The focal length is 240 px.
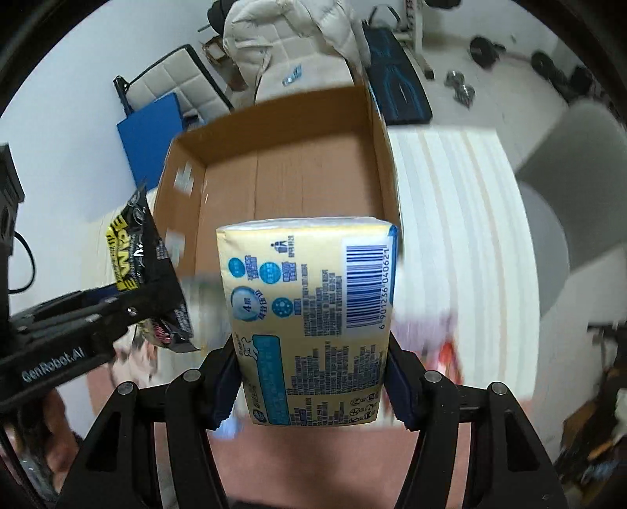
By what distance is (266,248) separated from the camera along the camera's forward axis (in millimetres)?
75

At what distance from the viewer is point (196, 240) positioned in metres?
0.35

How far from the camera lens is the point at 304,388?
0.09 metres

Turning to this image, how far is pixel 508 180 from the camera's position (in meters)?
0.24

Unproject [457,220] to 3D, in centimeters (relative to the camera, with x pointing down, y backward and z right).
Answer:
(-5.5, -25.8, 18.0)

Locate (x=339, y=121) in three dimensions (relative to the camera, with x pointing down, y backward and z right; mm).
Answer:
(-209, -308, 39)

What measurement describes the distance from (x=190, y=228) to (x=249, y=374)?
1.026 feet

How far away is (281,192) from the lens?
32.4cm

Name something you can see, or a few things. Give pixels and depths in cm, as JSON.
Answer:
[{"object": "barcode", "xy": [366, 286], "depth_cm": 7.7}]

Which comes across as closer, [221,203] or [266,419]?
[266,419]

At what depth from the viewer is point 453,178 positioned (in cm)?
26.5

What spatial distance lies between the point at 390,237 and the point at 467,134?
336mm

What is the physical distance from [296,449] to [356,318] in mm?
301

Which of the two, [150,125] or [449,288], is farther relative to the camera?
[150,125]

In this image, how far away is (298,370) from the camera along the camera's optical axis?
8.6 centimetres

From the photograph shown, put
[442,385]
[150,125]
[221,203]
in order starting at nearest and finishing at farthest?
[442,385] → [221,203] → [150,125]

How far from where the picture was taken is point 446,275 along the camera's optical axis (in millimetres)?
253

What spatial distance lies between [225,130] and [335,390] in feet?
1.20
